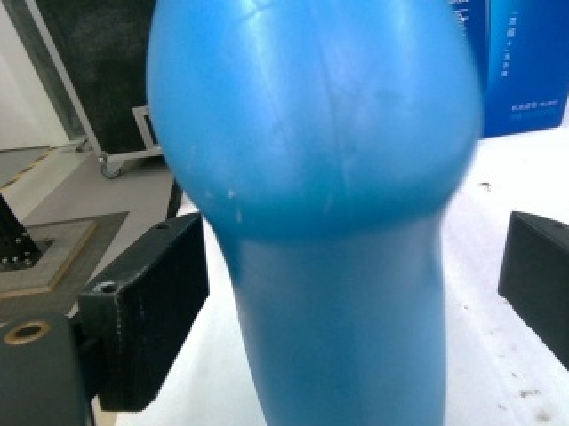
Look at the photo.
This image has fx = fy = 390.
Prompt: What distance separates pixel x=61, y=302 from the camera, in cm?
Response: 133.3

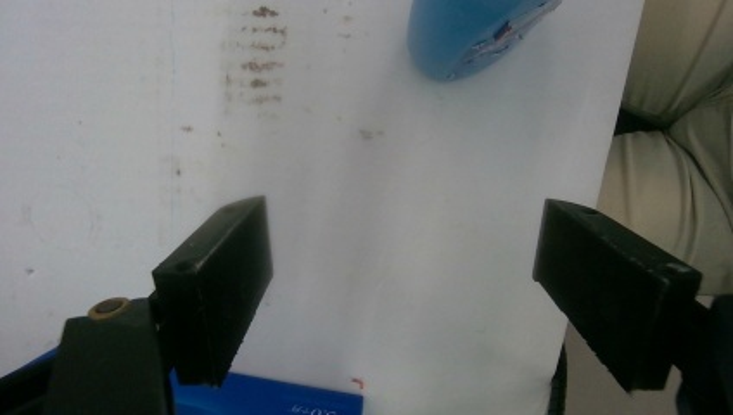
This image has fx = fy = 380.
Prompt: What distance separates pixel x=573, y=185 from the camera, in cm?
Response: 25.5

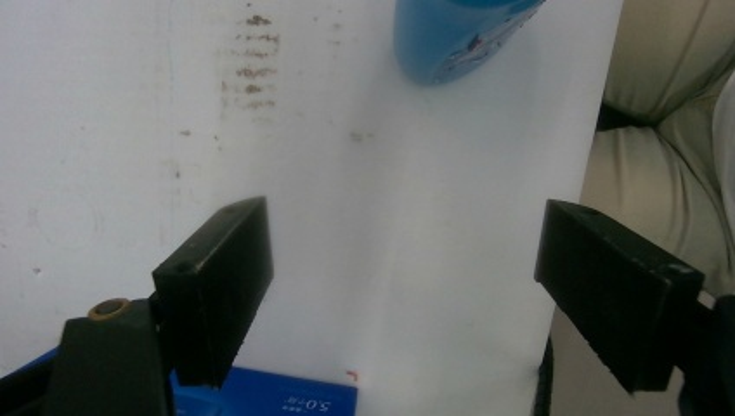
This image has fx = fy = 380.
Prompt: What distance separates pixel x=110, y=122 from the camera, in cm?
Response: 27.6

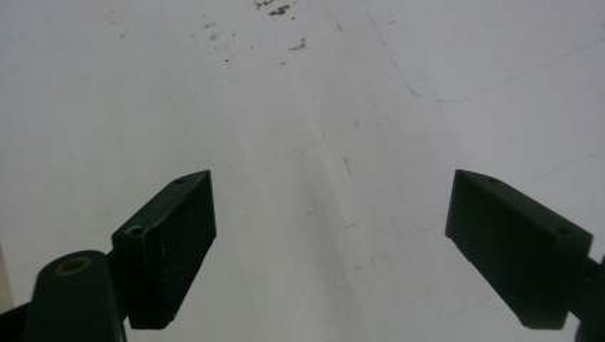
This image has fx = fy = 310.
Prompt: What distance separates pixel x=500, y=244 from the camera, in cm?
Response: 7.9

